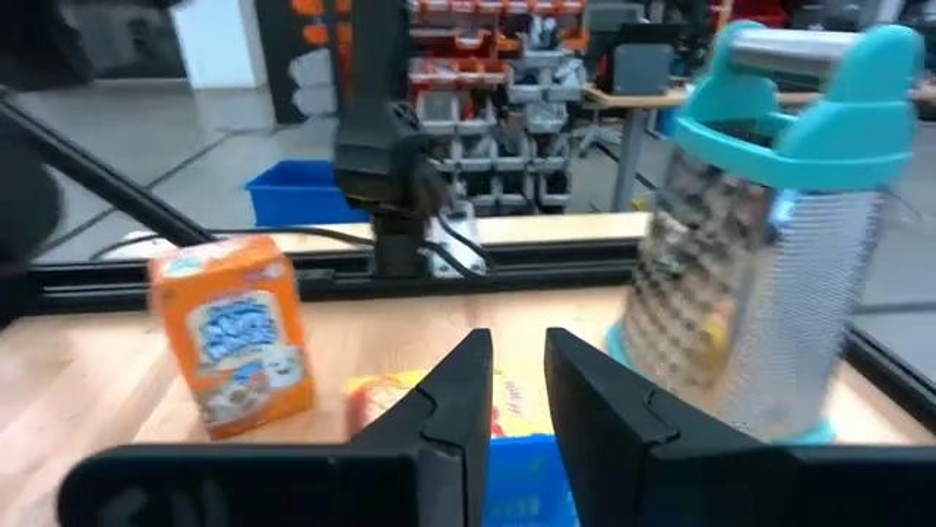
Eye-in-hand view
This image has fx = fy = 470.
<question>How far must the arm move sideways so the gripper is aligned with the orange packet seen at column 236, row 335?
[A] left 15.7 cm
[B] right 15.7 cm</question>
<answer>A</answer>
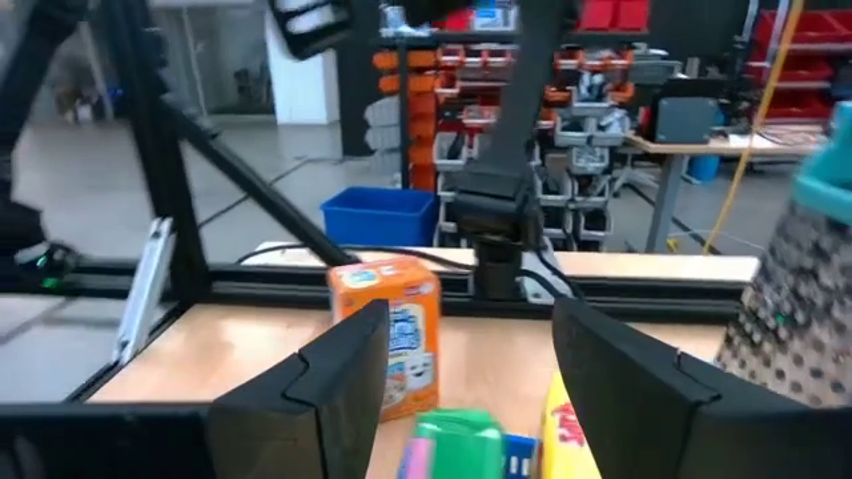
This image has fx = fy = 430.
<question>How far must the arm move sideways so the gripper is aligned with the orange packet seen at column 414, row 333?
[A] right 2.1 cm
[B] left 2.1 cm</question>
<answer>B</answer>
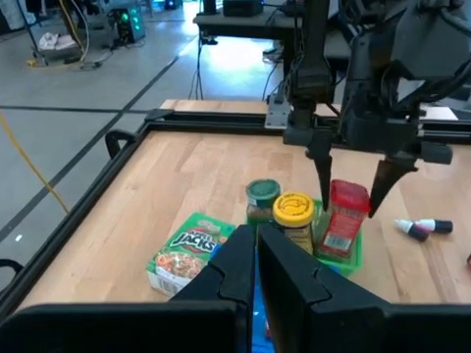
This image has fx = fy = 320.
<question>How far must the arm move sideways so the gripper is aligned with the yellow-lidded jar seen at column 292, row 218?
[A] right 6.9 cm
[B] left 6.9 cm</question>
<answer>A</answer>
